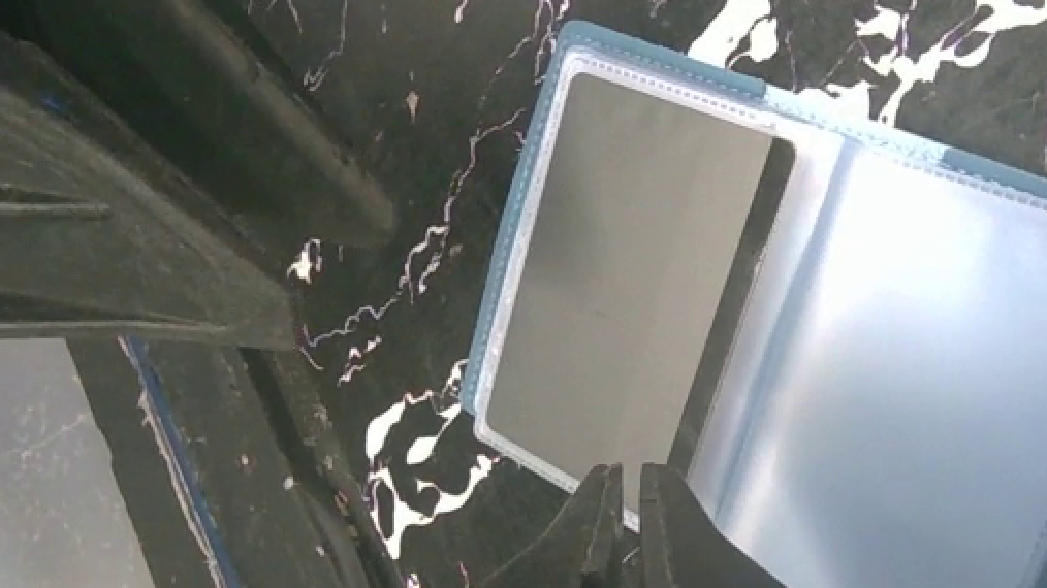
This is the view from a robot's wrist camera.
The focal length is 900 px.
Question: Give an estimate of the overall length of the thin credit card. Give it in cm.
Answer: 8.5

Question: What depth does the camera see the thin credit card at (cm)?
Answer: 18.3

